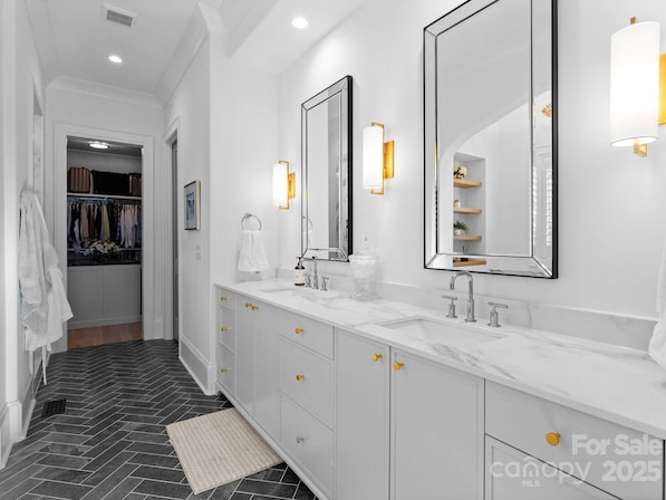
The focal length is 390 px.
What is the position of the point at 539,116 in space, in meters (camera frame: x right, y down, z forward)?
(0.83, -0.53, 1.56)

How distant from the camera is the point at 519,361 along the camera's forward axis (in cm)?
116

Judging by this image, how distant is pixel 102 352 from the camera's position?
168 inches

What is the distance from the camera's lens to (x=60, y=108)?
434 centimetres

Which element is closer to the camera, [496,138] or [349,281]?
[496,138]

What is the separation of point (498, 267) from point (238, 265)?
2160 millimetres

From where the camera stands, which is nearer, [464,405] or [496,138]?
[464,405]

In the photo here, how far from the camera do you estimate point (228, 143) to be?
3.25 meters

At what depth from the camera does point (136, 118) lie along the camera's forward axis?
187 inches

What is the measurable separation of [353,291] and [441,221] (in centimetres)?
87

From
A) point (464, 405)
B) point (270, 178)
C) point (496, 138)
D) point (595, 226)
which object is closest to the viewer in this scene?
point (464, 405)

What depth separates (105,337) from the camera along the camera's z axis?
16.1 feet

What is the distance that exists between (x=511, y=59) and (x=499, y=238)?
76 centimetres

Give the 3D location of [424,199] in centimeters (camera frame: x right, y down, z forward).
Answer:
(48, -27, 206)

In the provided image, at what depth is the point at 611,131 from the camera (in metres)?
1.25

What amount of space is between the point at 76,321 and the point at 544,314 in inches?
227

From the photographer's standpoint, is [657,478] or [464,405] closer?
[657,478]

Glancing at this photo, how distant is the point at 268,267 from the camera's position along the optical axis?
3.27 metres

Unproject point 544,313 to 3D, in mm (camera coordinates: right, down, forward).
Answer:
(841, 250, 1547)

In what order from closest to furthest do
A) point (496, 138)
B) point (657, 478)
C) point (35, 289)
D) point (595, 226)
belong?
point (657, 478)
point (595, 226)
point (496, 138)
point (35, 289)

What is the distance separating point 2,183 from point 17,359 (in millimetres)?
1116

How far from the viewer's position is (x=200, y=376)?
3.38m

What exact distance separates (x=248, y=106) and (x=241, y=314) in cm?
182
